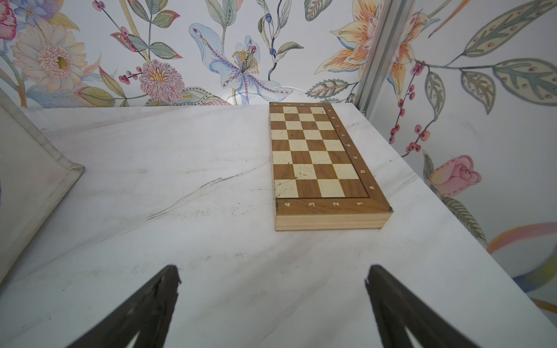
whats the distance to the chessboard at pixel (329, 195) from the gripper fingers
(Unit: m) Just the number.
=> 0.137
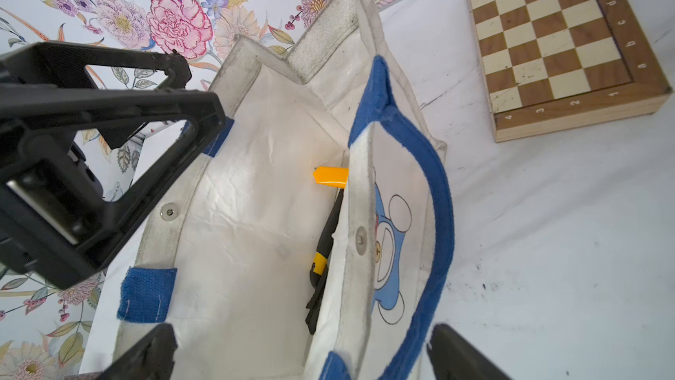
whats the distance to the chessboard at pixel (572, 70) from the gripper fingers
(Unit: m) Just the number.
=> 0.362
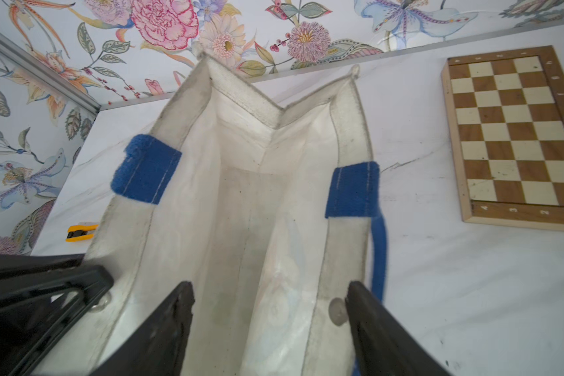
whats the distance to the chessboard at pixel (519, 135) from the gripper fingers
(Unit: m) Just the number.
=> 0.381
